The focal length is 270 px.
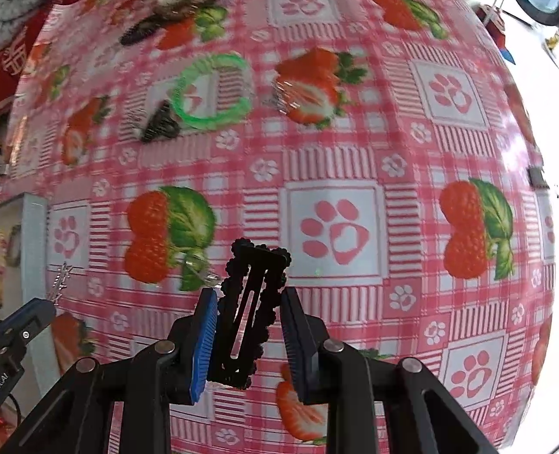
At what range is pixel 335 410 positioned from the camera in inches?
2.17

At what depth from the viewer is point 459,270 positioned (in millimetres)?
168

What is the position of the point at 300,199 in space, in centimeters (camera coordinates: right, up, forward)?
(1.5, 1.9, 18.9)

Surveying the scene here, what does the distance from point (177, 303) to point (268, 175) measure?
120 millimetres

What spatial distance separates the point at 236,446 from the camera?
165 millimetres

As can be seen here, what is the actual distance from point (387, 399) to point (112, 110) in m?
0.320

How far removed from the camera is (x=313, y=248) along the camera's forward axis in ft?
0.599

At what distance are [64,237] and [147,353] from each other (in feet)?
0.762

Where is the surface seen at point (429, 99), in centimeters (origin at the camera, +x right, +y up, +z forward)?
(13.5, 11.0, 18.7)

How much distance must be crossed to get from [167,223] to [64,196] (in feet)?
0.478

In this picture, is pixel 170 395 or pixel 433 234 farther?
pixel 433 234

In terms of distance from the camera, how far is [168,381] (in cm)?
6.4

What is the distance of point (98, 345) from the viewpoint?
19.0 cm

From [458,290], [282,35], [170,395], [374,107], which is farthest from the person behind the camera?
[282,35]

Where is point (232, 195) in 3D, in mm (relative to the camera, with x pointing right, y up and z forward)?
(-35, 24, 195)

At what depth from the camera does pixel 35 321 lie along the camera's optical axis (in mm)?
122

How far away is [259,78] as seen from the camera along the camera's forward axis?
208 mm

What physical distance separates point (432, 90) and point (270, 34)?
16.3 cm

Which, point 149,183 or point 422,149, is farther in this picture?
point 149,183

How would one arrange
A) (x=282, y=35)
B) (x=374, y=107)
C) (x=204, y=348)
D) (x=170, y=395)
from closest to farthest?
(x=170, y=395)
(x=204, y=348)
(x=374, y=107)
(x=282, y=35)

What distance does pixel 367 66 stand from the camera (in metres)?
0.197

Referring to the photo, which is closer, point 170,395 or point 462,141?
point 170,395

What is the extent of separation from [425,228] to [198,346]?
0.169 m
